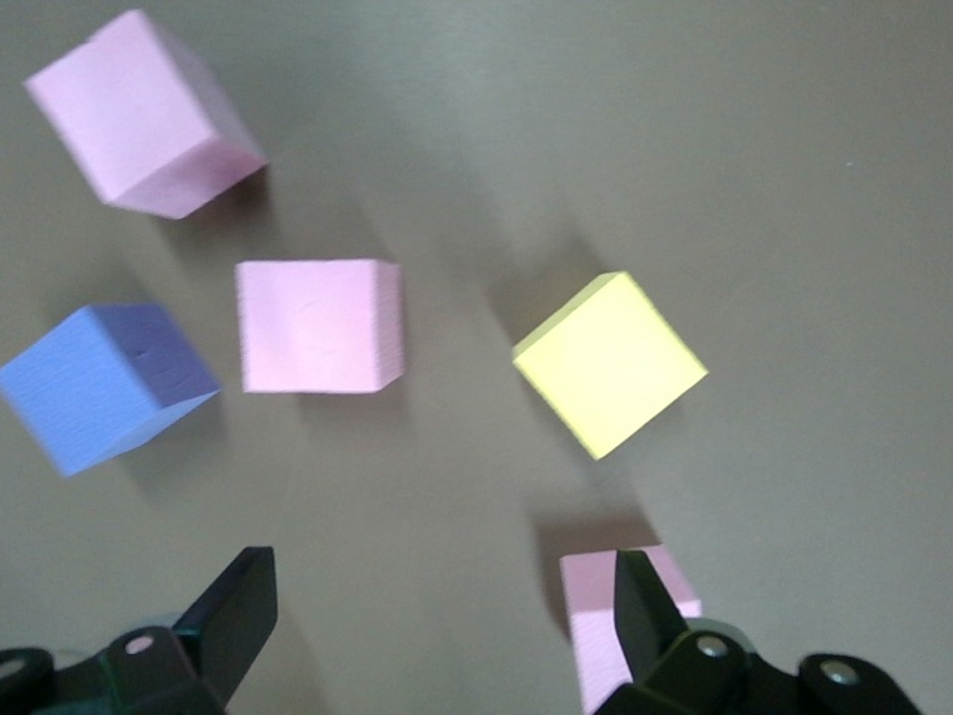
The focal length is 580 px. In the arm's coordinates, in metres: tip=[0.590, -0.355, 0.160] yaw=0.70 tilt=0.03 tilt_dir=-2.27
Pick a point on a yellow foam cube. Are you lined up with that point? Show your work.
Yellow foam cube: at (606, 361)
Where the gripper would land: (472, 446)
Offset right in the image ≈ 0.064 m
Offset up in the image ≈ 0.053 m
Image right, in the arm's axes = (cos(yaw), sin(yaw)) = (cos(0.70), sin(0.70)) = (0.765, 0.644)
Image up, in the arm's axes = (-sin(yaw), cos(yaw)) = (-0.644, 0.765)
Move = offset right × image right + offset up × image up = 0.064 × (0.765, 0.644) + 0.053 × (-0.644, 0.765) = (0.015, 0.082) m
New position = tip + move = (0.590, -0.355) + (0.015, 0.082) = (0.605, -0.273) m
Length of the move = √(0.015² + 0.082²) = 0.083 m
Lined up (within 0.02 m)? 0.083 ≥ 0.02, so no
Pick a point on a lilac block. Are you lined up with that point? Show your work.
Lilac block: at (587, 574)
Where the gripper would land: (472, 446)
Offset right in the image ≈ 0.062 m
Offset up in the image ≈ -0.066 m
Image right, in the arm's axes = (cos(yaw), sin(yaw)) = (cos(0.70), sin(0.70)) = (0.765, 0.644)
Image up, in the arm's axes = (-sin(yaw), cos(yaw)) = (-0.644, 0.765)
Move = offset right × image right + offset up × image up = 0.062 × (0.765, 0.644) + (-0.066) × (-0.644, 0.765) = (0.090, -0.011) m
New position = tip + move = (0.590, -0.355) + (0.090, -0.011) = (0.680, -0.366) m
Length of the move = √(0.090² + (-0.011)²) = 0.091 m
Lined up (within 0.02 m)? 0.091 ≥ 0.02, so no
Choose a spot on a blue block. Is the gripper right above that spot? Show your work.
Blue block: at (113, 373)
Where the gripper would land: (472, 446)
Offset right in the image ≈ -0.165 m
Offset up in the image ≈ 0.051 m
Image right, in the arm's axes = (cos(yaw), sin(yaw)) = (cos(0.70), sin(0.70)) = (0.765, 0.644)
Image up, in the arm's axes = (-sin(yaw), cos(yaw)) = (-0.644, 0.765)
Move = offset right × image right + offset up × image up = -0.165 × (0.765, 0.644) + 0.051 × (-0.644, 0.765) = (-0.159, -0.067) m
New position = tip + move = (0.590, -0.355) + (-0.159, -0.067) = (0.431, -0.422) m
Length of the move = √((-0.159)² + (-0.067)²) = 0.173 m
Lined up (within 0.02 m)? 0.173 ≥ 0.02, so no
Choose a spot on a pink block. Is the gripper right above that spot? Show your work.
Pink block: at (134, 103)
Where the gripper would land: (472, 446)
Offset right in the image ≈ -0.143 m
Offset up in the image ≈ 0.172 m
Image right, in the arm's axes = (cos(yaw), sin(yaw)) = (cos(0.70), sin(0.70)) = (0.765, 0.644)
Image up, in the arm's axes = (-sin(yaw), cos(yaw)) = (-0.644, 0.765)
Move = offset right × image right + offset up × image up = -0.143 × (0.765, 0.644) + 0.172 × (-0.644, 0.765) = (-0.220, 0.039) m
New position = tip + move = (0.590, -0.355) + (-0.220, 0.039) = (0.370, -0.316) m
Length of the move = √((-0.220)² + 0.039²) = 0.223 m
Lined up (within 0.02 m)? 0.223 ≥ 0.02, so no
